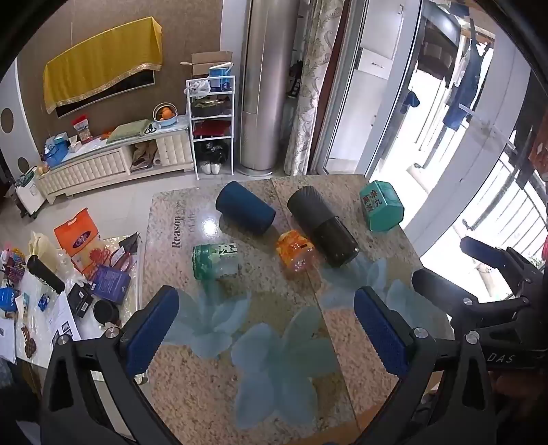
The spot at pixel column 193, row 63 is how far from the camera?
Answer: 112.2 cm
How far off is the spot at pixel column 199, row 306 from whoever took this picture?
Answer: 34.2 cm
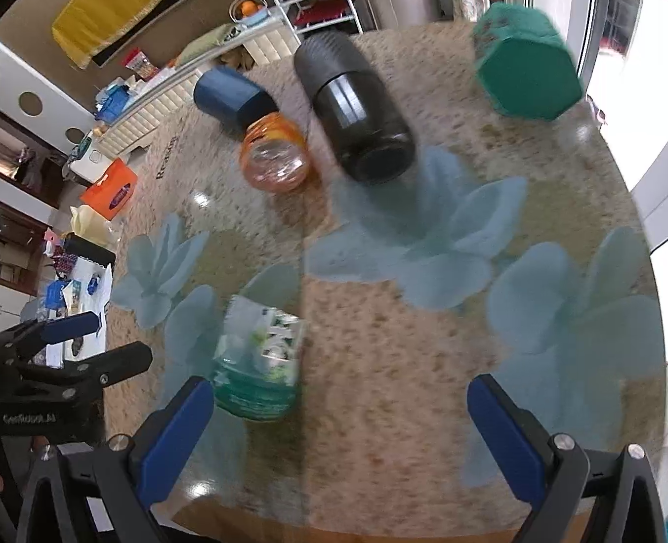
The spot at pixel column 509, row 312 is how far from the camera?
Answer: 19.5 cm
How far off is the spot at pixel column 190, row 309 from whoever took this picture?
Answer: 29.3 cm
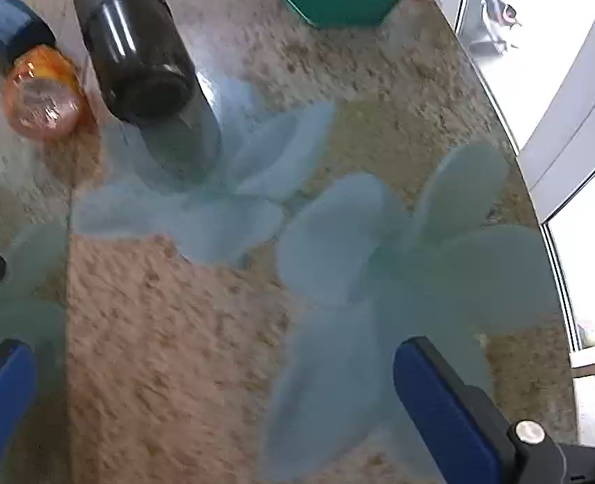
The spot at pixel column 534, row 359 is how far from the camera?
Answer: 23.2 cm
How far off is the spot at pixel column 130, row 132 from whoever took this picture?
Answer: 30.3 cm
